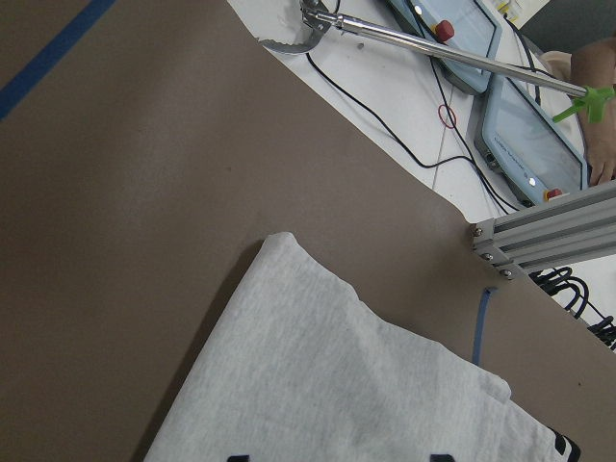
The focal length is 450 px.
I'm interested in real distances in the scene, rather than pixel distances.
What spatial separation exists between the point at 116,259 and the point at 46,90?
102 mm

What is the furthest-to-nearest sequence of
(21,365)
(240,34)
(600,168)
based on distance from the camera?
(600,168), (240,34), (21,365)

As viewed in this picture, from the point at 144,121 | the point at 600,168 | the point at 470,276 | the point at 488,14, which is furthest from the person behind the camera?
the point at 600,168

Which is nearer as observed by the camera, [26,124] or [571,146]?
[26,124]

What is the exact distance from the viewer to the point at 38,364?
212mm

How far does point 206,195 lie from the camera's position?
29.1cm

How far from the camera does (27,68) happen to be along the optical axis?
9.67 inches

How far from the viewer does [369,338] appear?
334 mm

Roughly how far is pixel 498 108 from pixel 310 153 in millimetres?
516

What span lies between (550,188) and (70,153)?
0.76 metres

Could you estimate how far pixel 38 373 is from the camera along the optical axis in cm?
21.0

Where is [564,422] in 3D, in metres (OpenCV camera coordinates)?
(0.269, 0.198, 0.468)

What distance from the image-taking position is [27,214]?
0.23 metres

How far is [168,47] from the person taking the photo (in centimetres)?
30.4

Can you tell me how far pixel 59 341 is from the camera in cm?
21.9

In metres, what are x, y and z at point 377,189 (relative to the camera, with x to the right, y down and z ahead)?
(0.061, -0.039, 0.392)

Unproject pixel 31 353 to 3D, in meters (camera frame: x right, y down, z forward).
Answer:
(-0.131, 0.057, 0.211)

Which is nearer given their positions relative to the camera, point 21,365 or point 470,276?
point 21,365

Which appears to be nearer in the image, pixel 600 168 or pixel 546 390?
pixel 546 390

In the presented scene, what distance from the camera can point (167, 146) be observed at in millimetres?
283

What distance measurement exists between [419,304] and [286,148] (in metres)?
0.17

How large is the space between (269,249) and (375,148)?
0.539 ft

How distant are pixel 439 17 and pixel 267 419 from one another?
672 millimetres
